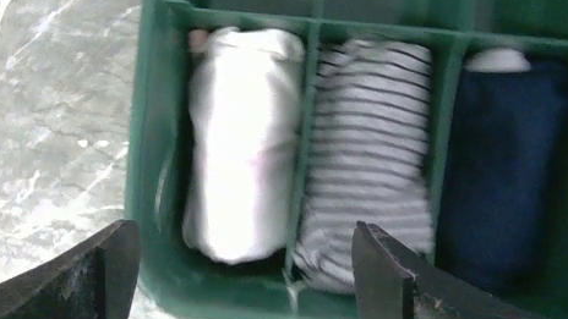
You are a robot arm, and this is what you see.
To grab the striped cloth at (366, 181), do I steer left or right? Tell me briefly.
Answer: Should be right.
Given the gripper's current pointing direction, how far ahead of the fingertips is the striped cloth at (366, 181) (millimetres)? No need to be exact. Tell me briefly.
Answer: Still 60 mm.
